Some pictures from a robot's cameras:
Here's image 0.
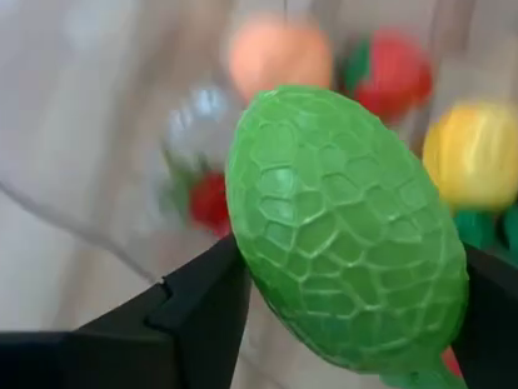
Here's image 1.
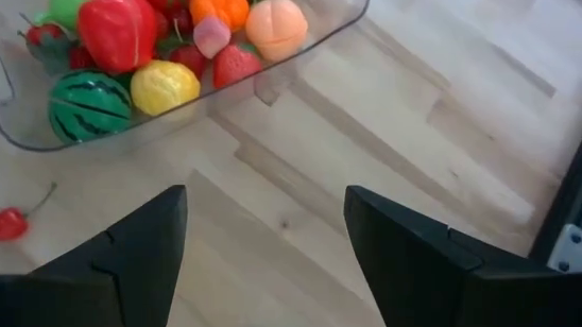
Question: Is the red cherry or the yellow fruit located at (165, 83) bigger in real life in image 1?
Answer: yellow fruit

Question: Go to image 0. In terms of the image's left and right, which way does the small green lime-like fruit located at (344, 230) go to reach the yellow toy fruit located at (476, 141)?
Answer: right

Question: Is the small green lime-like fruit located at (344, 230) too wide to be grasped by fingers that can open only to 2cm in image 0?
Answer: yes

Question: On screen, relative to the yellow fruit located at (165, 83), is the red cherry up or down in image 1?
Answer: down

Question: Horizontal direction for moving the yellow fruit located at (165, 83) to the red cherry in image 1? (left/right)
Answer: left

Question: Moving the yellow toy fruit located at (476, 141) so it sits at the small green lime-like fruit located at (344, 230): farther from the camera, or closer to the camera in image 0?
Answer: closer

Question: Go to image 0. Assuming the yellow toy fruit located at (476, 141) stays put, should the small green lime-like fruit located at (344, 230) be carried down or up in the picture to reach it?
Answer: up

